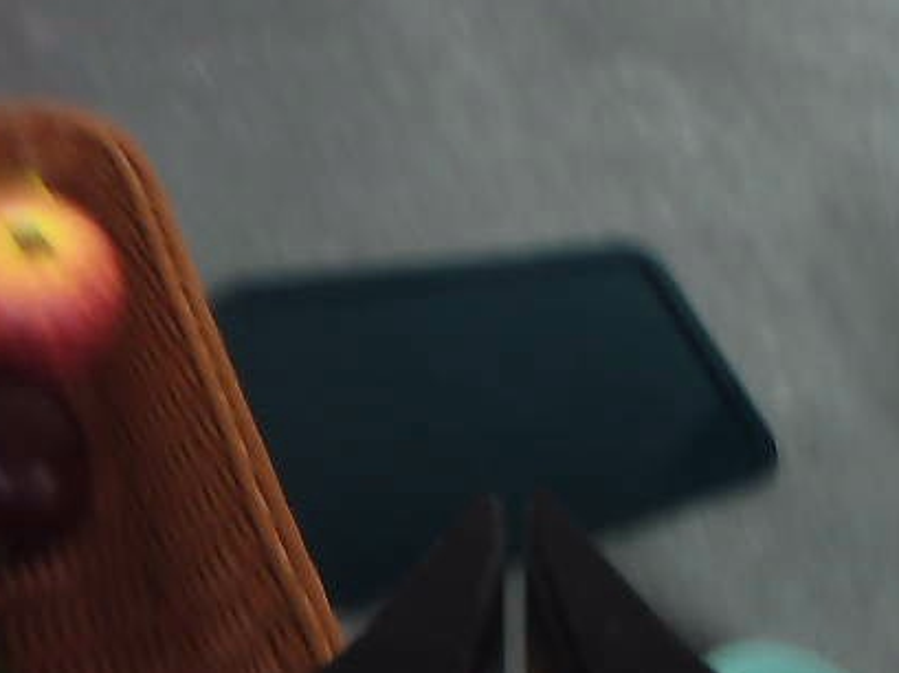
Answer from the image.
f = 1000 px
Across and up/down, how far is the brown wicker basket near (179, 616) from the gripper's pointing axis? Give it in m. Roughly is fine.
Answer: left by 0.12 metres, down by 0.16 metres
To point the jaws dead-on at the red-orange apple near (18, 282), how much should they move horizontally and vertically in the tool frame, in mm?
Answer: left by 165 millimetres, down by 45 millimetres
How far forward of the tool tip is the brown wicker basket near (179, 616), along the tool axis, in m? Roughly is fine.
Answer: approximately 0.17 metres
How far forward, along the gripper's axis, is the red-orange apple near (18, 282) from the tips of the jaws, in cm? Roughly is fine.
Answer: approximately 21 centimetres
